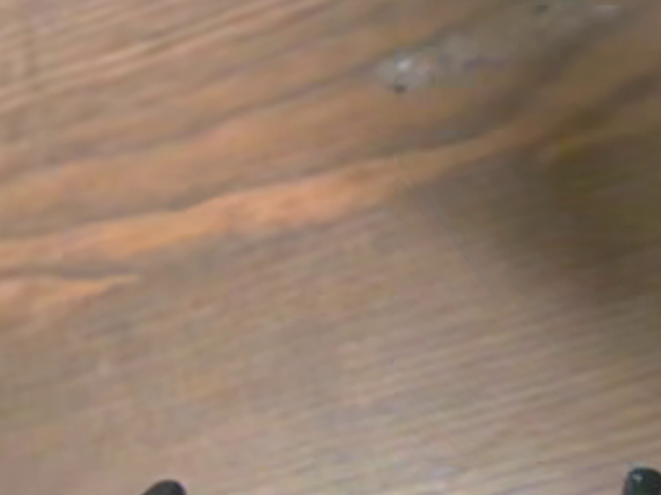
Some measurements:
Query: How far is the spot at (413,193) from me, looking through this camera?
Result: 27.6 cm
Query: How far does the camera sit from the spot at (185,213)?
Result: 29.6 cm
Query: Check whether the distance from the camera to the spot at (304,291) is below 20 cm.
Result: no
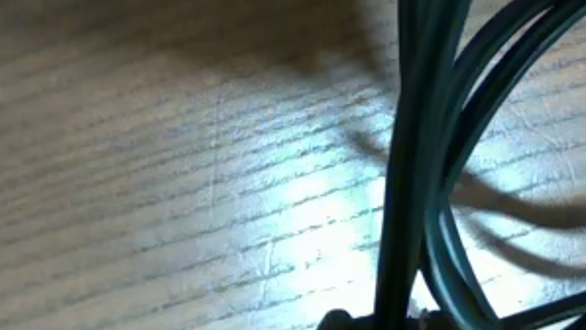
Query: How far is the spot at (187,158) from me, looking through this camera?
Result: 14.3 cm
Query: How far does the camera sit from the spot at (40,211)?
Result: 14.8 cm
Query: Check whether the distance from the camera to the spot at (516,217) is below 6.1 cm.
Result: no
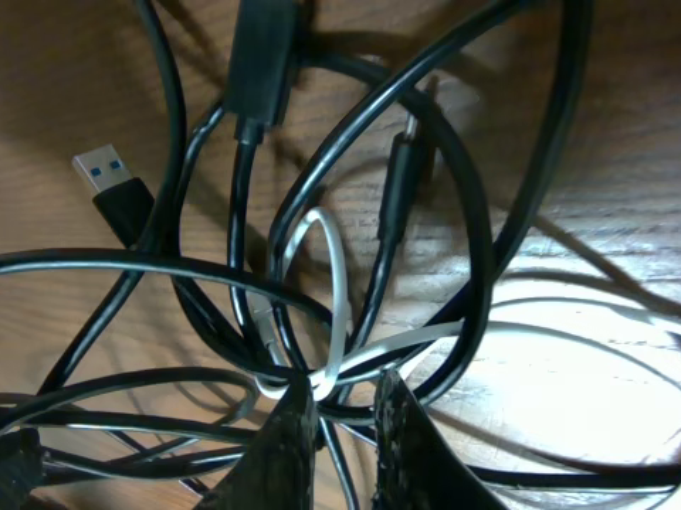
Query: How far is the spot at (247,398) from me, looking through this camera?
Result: 18.1 cm
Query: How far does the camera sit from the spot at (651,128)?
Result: 8.6 cm
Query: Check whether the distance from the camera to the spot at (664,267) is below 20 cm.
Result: yes
